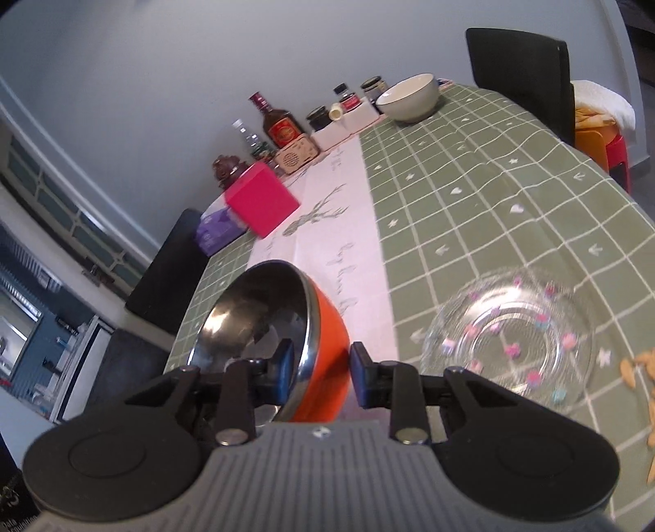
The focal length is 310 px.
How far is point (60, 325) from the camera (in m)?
1.666
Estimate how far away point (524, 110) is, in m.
0.378
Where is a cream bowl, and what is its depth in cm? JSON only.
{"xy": [410, 100], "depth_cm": 52.5}
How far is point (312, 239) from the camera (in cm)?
51.7
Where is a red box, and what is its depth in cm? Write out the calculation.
Pixel: (262, 202)
Opposite edges: (240, 218), (280, 181)
Apparent size = sqrt((280 - 240)^2 + (218 - 181)^2) = 54 px
Physical size ≈ 11.2 cm
Depth = focal length * physical size / apparent size = 310 * 11.2 / 54 = 64.3 cm
